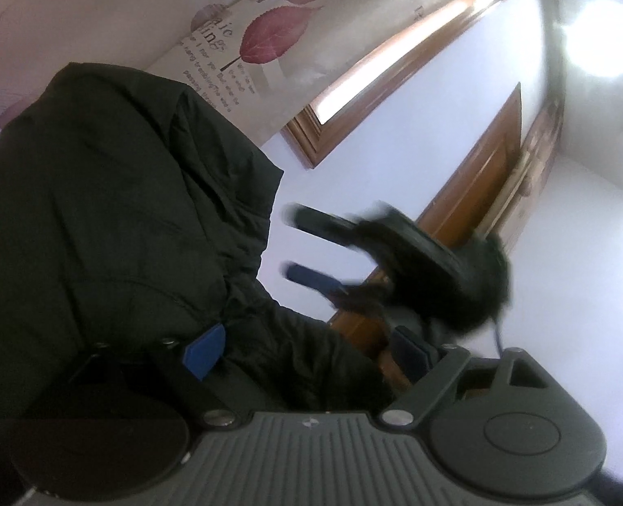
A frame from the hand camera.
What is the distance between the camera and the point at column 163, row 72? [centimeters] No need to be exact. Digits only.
34
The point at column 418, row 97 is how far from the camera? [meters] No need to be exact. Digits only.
0.74
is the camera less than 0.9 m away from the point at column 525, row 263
no
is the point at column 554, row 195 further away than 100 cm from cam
yes
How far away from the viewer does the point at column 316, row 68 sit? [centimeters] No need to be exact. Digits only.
49
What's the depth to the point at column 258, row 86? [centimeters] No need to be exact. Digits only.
45
